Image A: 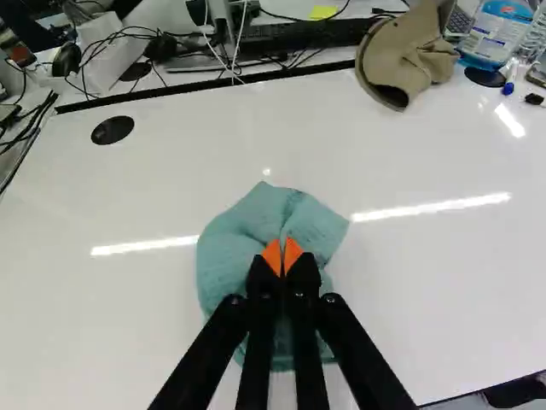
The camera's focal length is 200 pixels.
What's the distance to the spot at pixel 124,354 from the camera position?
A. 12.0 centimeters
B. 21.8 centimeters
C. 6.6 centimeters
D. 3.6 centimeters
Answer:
B
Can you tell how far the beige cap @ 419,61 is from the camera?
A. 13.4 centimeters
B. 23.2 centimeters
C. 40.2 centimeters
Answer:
C
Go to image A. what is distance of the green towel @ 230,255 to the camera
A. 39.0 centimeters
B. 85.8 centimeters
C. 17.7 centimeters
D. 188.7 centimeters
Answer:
C
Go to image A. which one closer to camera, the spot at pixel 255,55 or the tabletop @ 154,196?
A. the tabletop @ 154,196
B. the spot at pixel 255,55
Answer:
A
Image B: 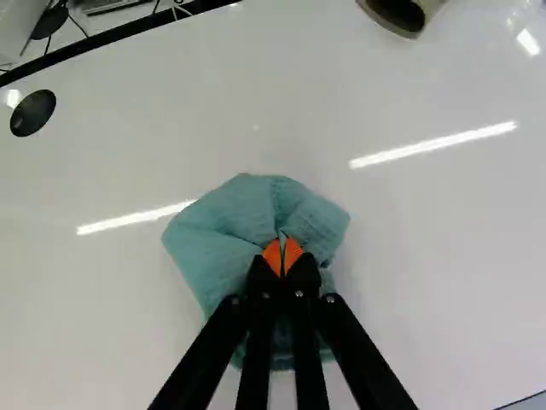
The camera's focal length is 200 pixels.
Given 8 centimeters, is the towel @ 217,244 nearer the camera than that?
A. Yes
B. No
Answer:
B
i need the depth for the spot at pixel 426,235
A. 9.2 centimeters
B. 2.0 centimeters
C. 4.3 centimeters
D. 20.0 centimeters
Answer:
D
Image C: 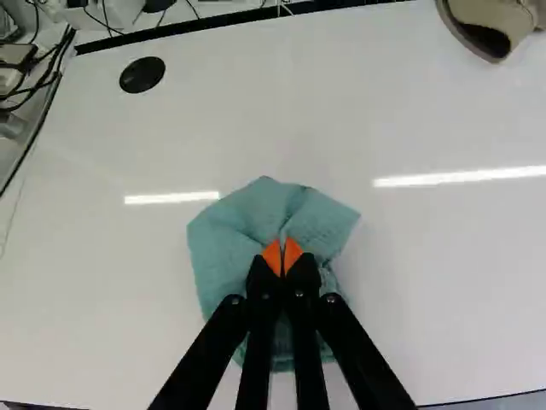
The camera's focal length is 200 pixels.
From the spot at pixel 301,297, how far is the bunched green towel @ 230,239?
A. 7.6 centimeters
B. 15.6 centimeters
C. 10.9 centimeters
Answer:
A
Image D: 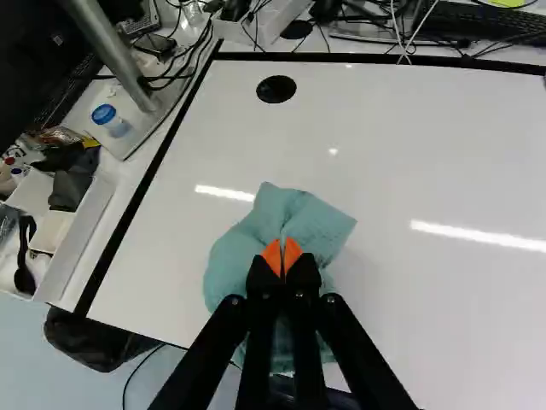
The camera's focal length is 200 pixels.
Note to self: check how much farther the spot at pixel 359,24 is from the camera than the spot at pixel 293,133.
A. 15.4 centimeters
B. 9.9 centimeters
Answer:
B
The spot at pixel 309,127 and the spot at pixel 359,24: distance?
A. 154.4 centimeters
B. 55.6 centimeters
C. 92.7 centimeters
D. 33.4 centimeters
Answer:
D
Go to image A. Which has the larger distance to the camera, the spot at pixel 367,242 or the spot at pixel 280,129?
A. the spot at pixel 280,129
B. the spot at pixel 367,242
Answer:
A
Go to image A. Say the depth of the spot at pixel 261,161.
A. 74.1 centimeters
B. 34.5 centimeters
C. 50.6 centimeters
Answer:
B
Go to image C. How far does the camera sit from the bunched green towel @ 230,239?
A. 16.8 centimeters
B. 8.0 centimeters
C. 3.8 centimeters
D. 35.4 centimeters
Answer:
A
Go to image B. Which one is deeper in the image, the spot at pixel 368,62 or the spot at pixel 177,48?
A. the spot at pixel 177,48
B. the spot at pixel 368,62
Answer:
A
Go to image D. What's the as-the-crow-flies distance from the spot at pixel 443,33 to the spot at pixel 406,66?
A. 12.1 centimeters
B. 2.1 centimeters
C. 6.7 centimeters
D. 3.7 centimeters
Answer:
A
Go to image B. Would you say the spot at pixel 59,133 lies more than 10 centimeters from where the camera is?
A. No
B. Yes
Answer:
B
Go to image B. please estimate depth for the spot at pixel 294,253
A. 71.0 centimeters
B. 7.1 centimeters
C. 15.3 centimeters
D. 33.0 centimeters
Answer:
C
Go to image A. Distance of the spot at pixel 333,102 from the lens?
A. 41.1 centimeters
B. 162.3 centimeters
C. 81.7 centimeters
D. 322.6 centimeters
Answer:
A
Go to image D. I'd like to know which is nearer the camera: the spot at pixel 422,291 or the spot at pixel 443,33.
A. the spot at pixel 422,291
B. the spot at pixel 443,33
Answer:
A
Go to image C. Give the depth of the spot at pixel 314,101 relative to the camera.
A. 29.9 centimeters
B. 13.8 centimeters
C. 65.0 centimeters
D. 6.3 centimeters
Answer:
A
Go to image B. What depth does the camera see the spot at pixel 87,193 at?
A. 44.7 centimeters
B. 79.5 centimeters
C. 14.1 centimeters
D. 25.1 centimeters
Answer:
D
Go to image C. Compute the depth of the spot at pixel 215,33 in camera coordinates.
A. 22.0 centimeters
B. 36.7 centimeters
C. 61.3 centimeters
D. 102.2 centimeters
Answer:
B
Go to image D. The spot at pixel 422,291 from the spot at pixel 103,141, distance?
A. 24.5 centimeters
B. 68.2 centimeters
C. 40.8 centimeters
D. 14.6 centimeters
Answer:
B
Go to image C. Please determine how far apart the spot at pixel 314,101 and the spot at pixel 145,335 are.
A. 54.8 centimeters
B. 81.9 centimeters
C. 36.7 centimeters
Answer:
C
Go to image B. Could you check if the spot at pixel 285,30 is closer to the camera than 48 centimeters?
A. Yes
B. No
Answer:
A
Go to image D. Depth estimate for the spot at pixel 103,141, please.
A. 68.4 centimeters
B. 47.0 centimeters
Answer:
B
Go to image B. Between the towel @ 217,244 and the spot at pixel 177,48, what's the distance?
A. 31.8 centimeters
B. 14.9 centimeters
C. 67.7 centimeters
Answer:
A
